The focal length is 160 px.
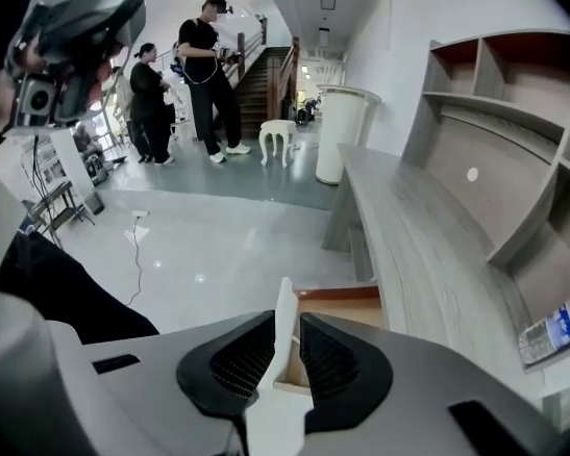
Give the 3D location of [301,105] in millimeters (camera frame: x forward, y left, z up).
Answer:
(4053, -486, 3679)

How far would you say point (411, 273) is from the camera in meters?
0.180

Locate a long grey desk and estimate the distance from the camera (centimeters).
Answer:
[412,238], 23.2 centimeters

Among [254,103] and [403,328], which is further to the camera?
[254,103]

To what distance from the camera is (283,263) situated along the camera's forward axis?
1044mm

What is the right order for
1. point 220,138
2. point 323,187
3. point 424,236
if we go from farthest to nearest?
point 220,138 > point 323,187 > point 424,236

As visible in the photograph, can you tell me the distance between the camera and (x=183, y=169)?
155.3 centimetres

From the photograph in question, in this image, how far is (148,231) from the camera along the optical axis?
119.6cm

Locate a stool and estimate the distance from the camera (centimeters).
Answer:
(278,126), 127.9 centimeters

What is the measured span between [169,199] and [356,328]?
163.9 centimetres

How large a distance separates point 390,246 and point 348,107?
110.5 centimetres

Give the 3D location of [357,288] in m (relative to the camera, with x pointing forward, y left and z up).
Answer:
(0.268, -0.138, -0.114)

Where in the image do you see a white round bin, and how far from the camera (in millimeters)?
[345, 127], 981 millimeters

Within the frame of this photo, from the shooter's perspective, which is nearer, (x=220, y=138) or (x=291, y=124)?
(x=291, y=124)

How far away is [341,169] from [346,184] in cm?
51.6

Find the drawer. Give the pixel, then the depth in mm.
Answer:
(347, 307), 290 mm

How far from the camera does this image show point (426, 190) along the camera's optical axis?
1.327 ft

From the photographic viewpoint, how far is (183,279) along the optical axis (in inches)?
35.63

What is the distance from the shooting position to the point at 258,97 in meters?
2.626

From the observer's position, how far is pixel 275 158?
176.2 centimetres
